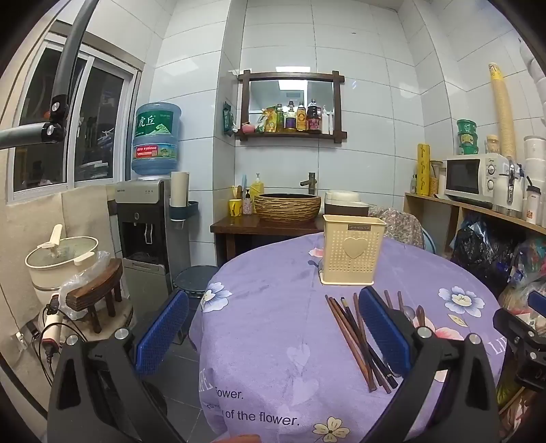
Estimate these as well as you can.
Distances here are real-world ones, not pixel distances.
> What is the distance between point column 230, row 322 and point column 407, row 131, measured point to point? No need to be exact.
1.7 meters
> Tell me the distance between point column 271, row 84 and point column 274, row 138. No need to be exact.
0.4 meters
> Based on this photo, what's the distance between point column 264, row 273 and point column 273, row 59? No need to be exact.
1.6 meters
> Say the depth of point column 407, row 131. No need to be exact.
1.2 meters
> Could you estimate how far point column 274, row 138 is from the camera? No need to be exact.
1.4 meters
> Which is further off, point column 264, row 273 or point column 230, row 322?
point column 264, row 273
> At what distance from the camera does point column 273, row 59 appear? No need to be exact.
1.2 meters
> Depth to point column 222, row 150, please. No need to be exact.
1.2 meters
